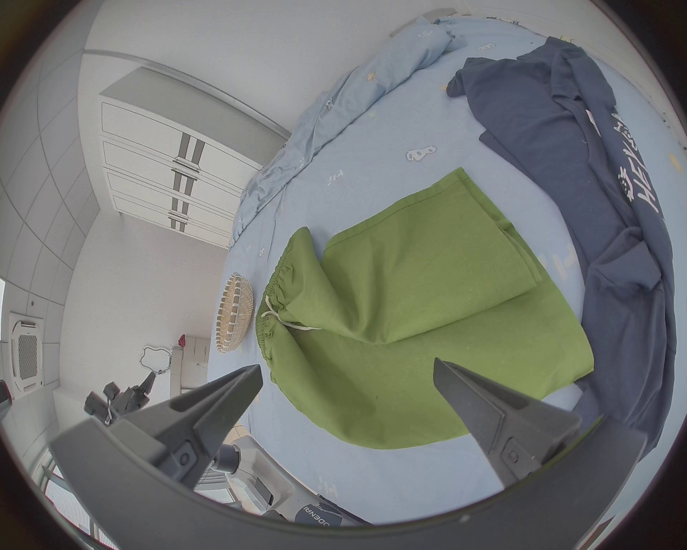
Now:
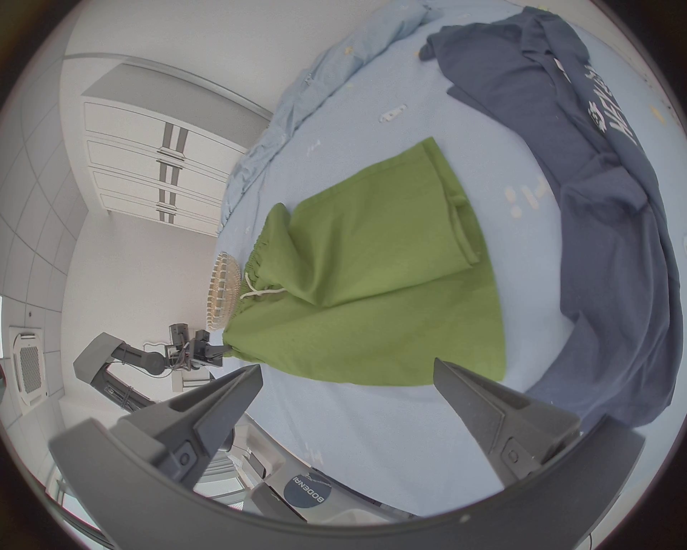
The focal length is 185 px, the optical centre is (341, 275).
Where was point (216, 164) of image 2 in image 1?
[231, 179]
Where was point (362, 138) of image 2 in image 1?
[389, 175]
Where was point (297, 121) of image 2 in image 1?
[317, 146]
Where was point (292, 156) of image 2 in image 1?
[312, 182]
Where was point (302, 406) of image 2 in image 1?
[318, 442]
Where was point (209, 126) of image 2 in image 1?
[227, 141]
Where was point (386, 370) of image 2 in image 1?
[411, 420]
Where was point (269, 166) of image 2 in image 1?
[286, 189]
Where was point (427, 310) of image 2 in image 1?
hidden
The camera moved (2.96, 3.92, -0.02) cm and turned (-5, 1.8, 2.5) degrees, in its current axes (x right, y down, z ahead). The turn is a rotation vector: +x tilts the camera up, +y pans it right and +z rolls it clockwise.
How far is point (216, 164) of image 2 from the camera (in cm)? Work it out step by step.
Match in image 1: (231, 179)
Lens distortion: too large to triangulate
Depth by eye ≈ 116.6 cm
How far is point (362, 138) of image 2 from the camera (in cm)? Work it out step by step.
Match in image 1: (389, 175)
Lens distortion: too large to triangulate
Depth by eye ≈ 28.1 cm
